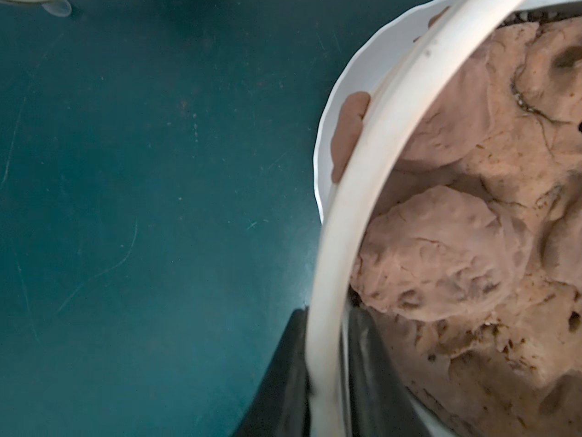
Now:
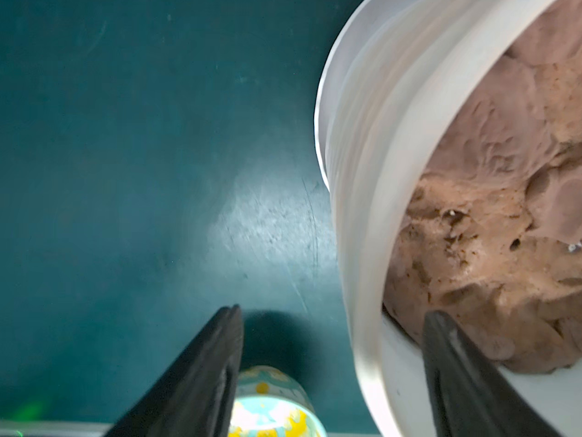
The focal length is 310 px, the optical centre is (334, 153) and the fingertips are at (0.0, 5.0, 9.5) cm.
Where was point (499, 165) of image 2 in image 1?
[484, 285]
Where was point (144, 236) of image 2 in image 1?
[218, 392]
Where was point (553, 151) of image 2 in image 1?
[534, 225]
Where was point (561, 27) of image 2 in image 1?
[457, 116]
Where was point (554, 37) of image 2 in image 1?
[456, 129]
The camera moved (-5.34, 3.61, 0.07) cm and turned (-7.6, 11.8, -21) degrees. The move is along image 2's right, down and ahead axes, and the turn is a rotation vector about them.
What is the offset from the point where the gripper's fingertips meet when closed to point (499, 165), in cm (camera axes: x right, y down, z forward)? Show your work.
Match in image 1: (484, 285)
Lens distortion: small
Without the rotation = (484, 285) rotated by (7.6, -11.8, 21) degrees = (364, 262)
Disparity in x = 364 - 499 = -135 px
Pixels from centre = 364 - 334 = 30 px
Depth = (focal length · move right - pixels from centre · move ahead) / disparity = (310 · (-5.34) - 30 · 0.07) / (-135) = (-1655.4 - 2.1) / (-135) = -1657.5 / (-135) = 12.3 cm
Right of the camera = (x - centre x) · depth / focal length = (499 - 334) · 12.3 / 310 = 6.5 cm
Down from the camera = (y - centre y) · depth / focal length = (165 - 153) · 12.3 / 310 = 0.5 cm
From the fingertips = (right, down, depth) - fingertips = (6.5, 0.5, 12.3) - (0.0, 5.0, 9.5) = (6.5, -4.5, 2.8) cm
Between the fingers? no
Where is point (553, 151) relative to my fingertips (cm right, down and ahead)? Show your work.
Match in image 1: (534, 225)
Lens distortion: small
Without the rotation = (534, 225) rotated by (7.6, -11.8, 21) degrees = (424, 227)
Disparity in x = 424 - 553 = -129 px
Pixels from centre = 424 - 334 = 90 px
Depth = (focal length · move right - pixels from centre · move ahead) / disparity = (310 · (-5.34) - 90 · 0.07) / (-129) = (-1655.4 - 6.3) / (-129) = -1661.7 / (-129) = 12.9 cm
Right of the camera = (x - centre x) · depth / focal length = (553 - 334) · 12.9 / 310 = 9.1 cm
Down from the camera = (y - centre y) · depth / focal length = (151 - 153) · 12.9 / 310 = -0.1 cm
From the fingertips = (right, down, depth) - fingertips = (9.1, -0.1, 12.9) - (0.0, 5.0, 9.5) = (9.1, -5.1, 3.4) cm
Between the fingers? no
